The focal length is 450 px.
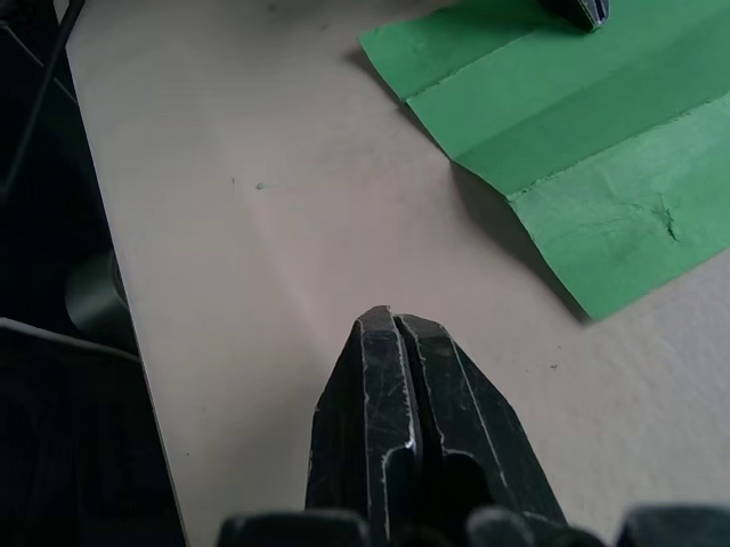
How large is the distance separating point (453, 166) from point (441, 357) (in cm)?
9.2

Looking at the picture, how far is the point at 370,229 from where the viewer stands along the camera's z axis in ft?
0.472

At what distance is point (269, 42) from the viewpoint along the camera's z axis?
0.650 ft

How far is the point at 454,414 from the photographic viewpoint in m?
0.061

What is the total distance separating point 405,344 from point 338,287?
6.4 centimetres

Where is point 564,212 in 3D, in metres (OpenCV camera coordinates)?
(0.058, -0.017, 0.129)

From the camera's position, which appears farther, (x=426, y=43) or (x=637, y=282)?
(x=426, y=43)

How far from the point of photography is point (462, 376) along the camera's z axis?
68 mm

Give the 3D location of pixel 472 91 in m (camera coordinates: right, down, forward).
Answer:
(0.039, -0.065, 0.162)

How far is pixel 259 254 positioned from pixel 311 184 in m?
0.031

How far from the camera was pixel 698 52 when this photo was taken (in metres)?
0.146

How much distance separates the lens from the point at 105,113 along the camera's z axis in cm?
20.6

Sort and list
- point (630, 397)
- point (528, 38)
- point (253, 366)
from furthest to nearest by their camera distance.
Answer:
1. point (528, 38)
2. point (253, 366)
3. point (630, 397)

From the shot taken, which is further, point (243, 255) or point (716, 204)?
point (243, 255)

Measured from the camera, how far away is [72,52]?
0.237 metres

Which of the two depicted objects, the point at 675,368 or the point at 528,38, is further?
the point at 528,38

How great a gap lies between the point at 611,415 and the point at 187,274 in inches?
5.27

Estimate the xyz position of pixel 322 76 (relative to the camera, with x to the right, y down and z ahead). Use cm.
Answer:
(-1.7, -7.9, 18.1)

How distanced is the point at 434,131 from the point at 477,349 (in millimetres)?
80

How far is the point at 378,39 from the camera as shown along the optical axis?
18.2 centimetres

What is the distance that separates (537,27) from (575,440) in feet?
0.489

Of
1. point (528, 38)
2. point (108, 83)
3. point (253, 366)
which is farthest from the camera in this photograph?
point (108, 83)

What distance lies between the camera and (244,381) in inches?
5.13
